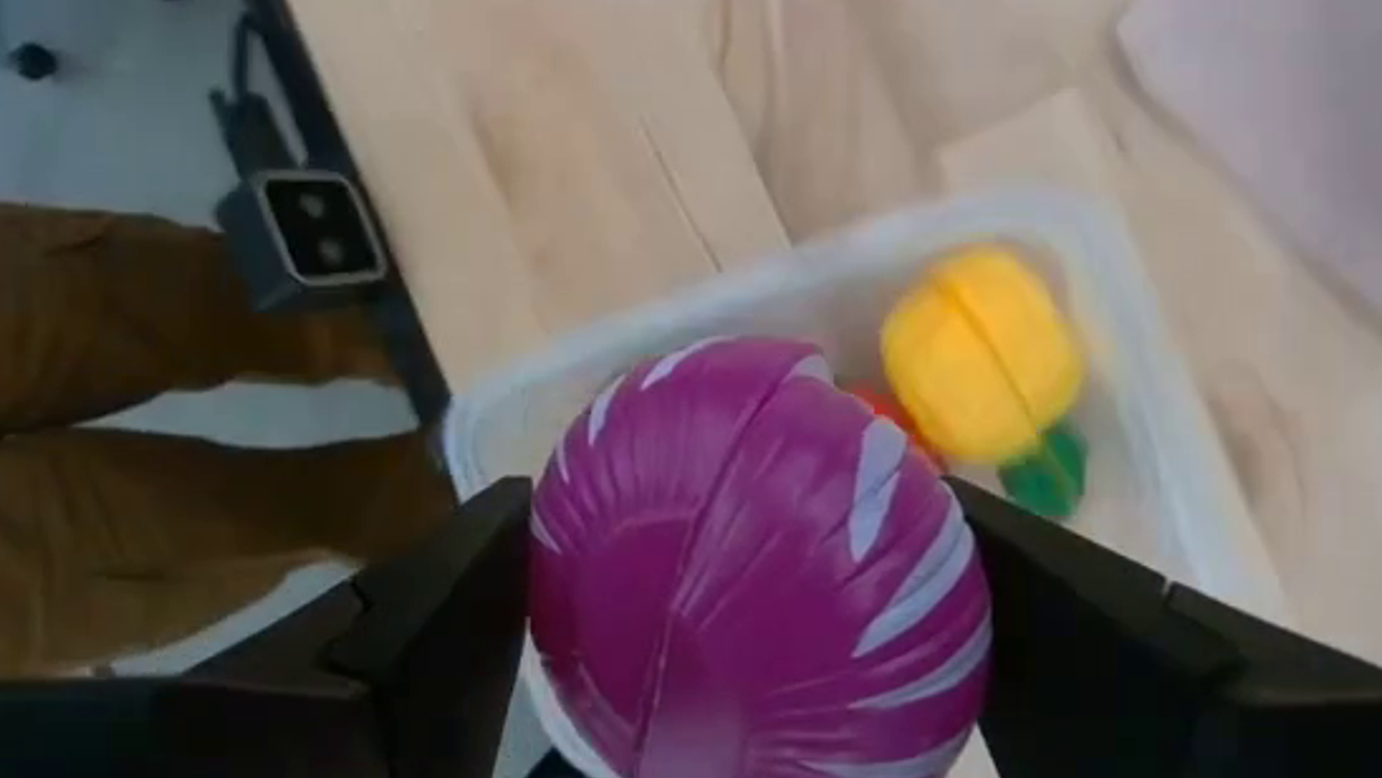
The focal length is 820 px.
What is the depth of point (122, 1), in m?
1.418
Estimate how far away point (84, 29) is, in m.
1.463
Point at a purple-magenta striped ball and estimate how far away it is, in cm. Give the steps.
Pixel: (764, 607)
Edges: (534, 578), (984, 578)
Span in pixels = 984 - 534 = 450 px
Physical span ≈ 4.7 cm
Distance from the camera = focal length · physical span / span in pixels = 820 · 4.7 / 450 = 8.6 cm
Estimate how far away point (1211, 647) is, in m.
0.063
